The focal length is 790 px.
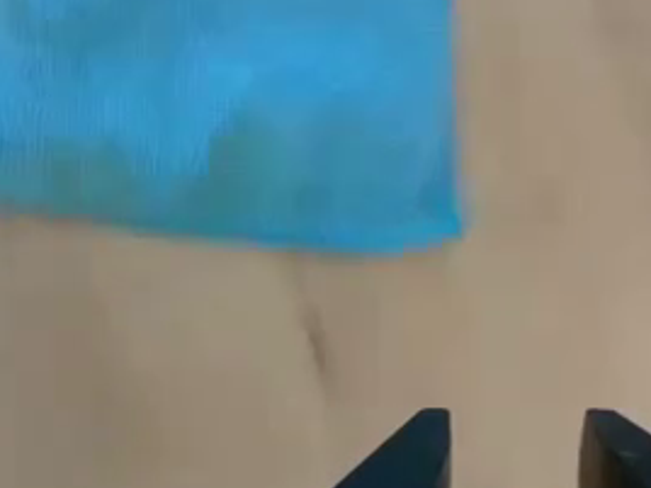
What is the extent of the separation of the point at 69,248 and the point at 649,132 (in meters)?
0.20

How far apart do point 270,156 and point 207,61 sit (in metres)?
0.03

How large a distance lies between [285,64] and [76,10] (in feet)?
0.17

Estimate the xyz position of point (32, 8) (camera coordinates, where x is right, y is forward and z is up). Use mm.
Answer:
(-69, 206, 56)

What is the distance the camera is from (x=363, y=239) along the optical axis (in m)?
0.23

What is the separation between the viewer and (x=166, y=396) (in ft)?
0.69

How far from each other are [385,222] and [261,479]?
81 mm

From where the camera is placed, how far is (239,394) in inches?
8.48

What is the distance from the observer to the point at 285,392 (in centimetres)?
21.9

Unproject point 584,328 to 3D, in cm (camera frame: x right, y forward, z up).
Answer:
(8.7, 25.5, -2.9)

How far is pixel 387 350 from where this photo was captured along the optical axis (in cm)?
23.1

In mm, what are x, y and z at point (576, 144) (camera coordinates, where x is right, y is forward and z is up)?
(87, 264, 34)

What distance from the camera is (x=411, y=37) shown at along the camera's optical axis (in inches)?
9.56

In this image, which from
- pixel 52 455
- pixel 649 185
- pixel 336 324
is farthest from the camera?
pixel 649 185

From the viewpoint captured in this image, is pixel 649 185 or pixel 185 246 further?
pixel 649 185

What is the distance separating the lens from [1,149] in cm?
20.0

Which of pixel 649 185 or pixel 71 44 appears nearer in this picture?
pixel 71 44

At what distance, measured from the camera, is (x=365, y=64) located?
0.24 meters

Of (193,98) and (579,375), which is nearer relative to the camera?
(193,98)

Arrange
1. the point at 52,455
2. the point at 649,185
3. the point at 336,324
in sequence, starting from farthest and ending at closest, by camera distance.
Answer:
1. the point at 649,185
2. the point at 336,324
3. the point at 52,455

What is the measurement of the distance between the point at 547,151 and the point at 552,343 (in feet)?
0.21

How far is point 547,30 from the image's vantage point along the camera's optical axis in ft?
0.87

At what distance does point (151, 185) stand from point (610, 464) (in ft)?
0.50
